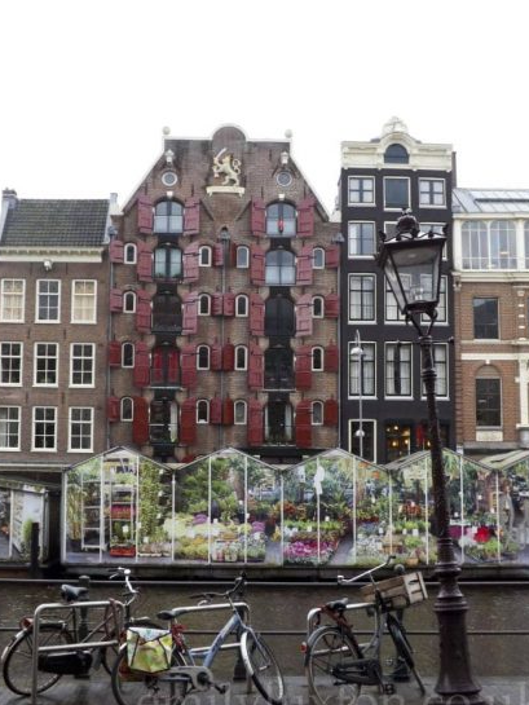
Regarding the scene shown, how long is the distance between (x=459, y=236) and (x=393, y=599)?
33.8 meters

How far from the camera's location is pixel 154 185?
4160cm

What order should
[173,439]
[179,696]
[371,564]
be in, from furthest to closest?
[173,439] → [371,564] → [179,696]

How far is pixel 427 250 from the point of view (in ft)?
31.1

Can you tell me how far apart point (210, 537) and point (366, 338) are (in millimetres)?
15919

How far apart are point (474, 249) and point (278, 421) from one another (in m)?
11.5

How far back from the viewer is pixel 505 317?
134ft

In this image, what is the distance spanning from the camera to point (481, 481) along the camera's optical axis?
2785cm

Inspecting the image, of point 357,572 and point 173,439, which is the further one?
point 173,439

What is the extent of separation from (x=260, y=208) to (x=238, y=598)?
33.0m

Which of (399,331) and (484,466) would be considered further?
(399,331)

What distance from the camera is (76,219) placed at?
138 ft

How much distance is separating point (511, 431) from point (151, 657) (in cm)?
3380

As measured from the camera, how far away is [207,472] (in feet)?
89.6

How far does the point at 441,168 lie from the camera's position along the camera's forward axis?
137 ft

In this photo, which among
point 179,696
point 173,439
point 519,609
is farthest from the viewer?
point 173,439

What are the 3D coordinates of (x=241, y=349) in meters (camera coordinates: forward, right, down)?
(40.93, -1.03, -0.11)

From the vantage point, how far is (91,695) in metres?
9.05

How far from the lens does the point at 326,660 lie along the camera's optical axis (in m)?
8.87

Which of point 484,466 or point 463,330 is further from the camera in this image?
point 463,330

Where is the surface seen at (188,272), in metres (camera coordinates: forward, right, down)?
(40.56, -3.34, -3.51)

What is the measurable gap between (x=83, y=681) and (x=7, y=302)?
33.0 m

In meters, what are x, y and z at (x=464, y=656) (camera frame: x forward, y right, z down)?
(8.74, 1.88, 2.85)
